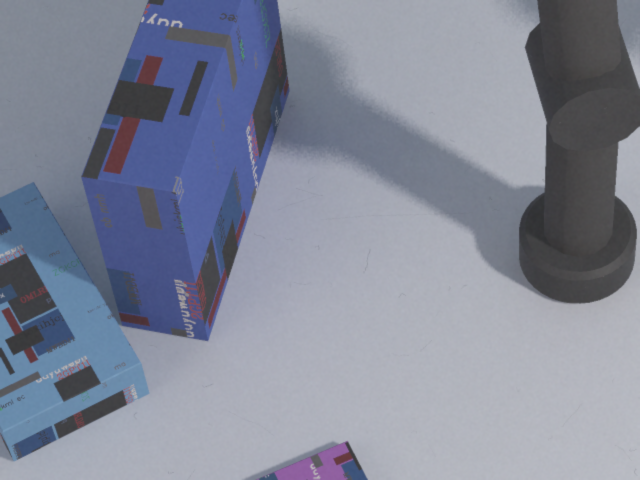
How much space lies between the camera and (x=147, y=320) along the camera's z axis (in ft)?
4.56

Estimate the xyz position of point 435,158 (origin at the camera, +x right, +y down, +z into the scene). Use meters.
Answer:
(0.078, -0.055, 1.463)

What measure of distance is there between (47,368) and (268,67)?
252mm

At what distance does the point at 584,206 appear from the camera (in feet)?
4.34

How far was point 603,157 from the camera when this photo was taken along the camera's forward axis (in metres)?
1.29

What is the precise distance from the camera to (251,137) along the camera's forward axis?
1417 mm

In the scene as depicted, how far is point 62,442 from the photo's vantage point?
135.9cm

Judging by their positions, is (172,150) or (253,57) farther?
(253,57)

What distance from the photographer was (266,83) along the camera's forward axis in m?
1.43

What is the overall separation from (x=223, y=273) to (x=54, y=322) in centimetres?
11.6

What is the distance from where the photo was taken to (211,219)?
1349 mm

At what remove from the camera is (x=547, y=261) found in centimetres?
136.8

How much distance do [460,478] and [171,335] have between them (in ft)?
0.70

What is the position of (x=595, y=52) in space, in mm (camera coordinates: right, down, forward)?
(153, -104, 1202)

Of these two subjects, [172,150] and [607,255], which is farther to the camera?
[607,255]

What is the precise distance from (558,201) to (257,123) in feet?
0.72

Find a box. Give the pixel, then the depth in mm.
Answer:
(54, 334), 1359 mm
